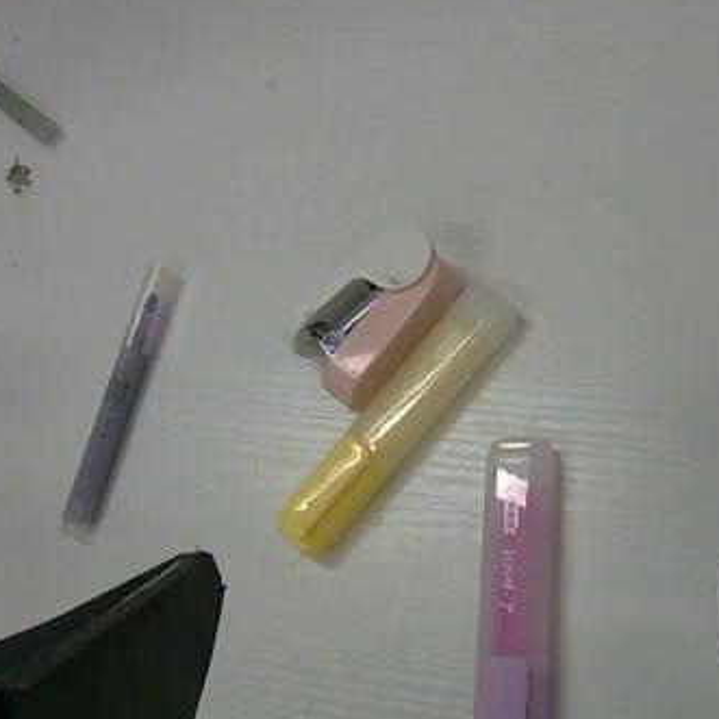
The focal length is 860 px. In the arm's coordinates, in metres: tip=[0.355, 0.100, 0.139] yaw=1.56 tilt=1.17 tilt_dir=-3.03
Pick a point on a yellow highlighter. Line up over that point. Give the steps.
Yellow highlighter: pixel (465, 337)
Going straight down, the gripper lands at: (595, 640)
Offset right in the image: about -0.038 m
Offset up in the image: about 0.106 m
Image right, in the arm's axes = (cos(yaw), sin(yaw)) = (cos(1.56), sin(1.56)) = (0.011, 1.000)
Image up, in the arm's axes = (-sin(yaw), cos(yaw)) = (-1.000, 0.011)
Move = offset right * image right + offset up * image up = -0.038 * (0.011, 1.000) + 0.106 * (-1.000, 0.011) = (-0.106, -0.037) m
Goal = tip + move = (0.355, 0.100) + (-0.106, -0.037) = (0.249, 0.063) m
Distance to move = sqrt((-0.106)^2 + (-0.037)^2) = 0.112 m
Lined up already (within 0.02 m)? 0.112 >= 0.02, so no
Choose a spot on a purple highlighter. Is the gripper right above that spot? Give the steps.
Purple highlighter: pixel (520, 507)
Going straight down, the gripper lands at: (595, 640)
Offset right in the image: about -0.020 m
Offset up in the image: about 0.043 m
Image right, in the arm's axes = (cos(yaw), sin(yaw)) = (cos(1.56), sin(1.56)) = (0.011, 1.000)
Image up, in the arm's axes = (-sin(yaw), cos(yaw)) = (-1.000, 0.011)
Move = offset right * image right + offset up * image up = -0.020 * (0.011, 1.000) + 0.043 * (-1.000, 0.011) = (-0.043, -0.020) m
Goal = tip + move = (0.355, 0.100) + (-0.043, -0.020) = (0.312, 0.080) m
Distance to move = sqrt((-0.043)^2 + (-0.020)^2) = 0.047 m
Lined up (within 0.02 m)? 0.047 >= 0.02, so no
